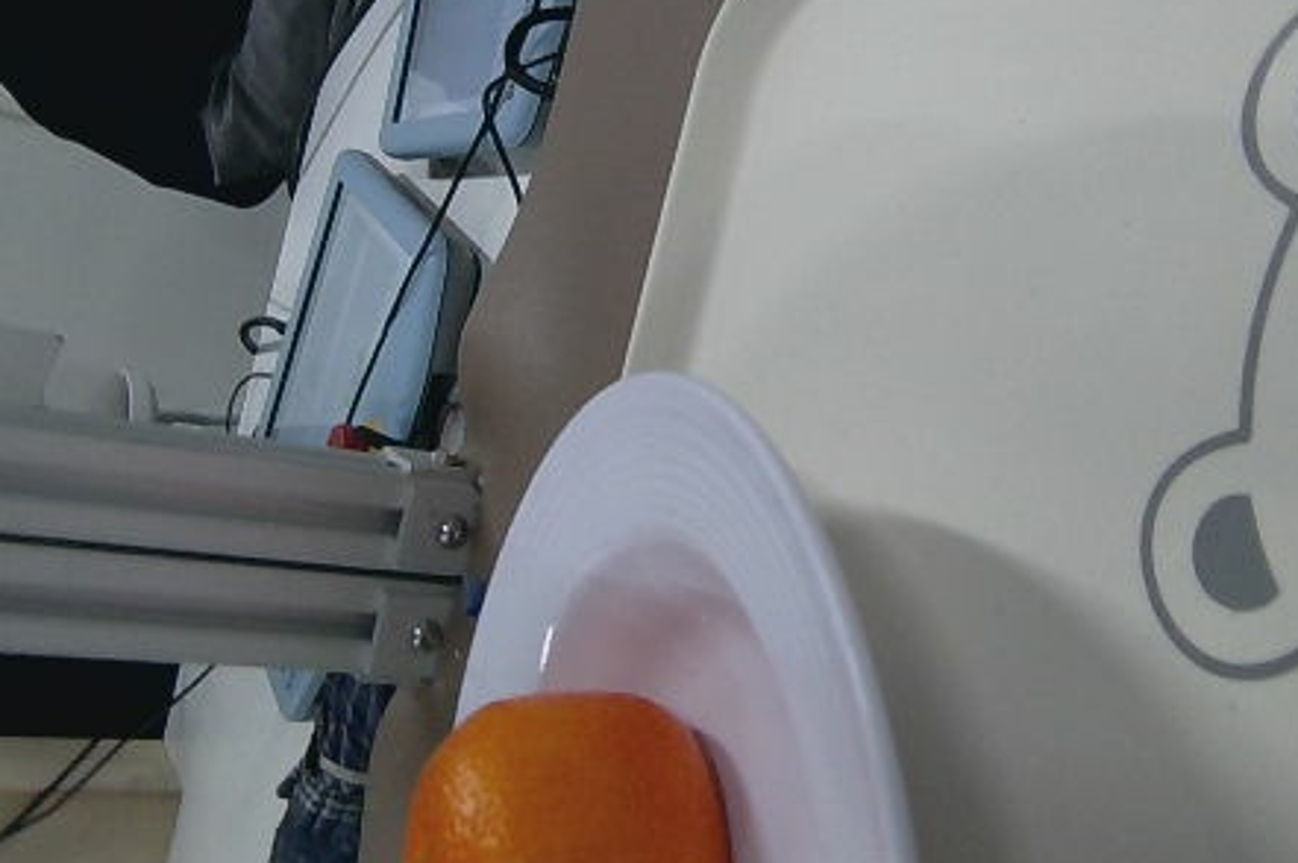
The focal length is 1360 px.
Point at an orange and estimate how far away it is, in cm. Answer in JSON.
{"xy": [568, 823], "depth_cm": 22.6}
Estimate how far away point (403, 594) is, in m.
0.408
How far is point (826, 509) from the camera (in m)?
0.281
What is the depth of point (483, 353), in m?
0.440
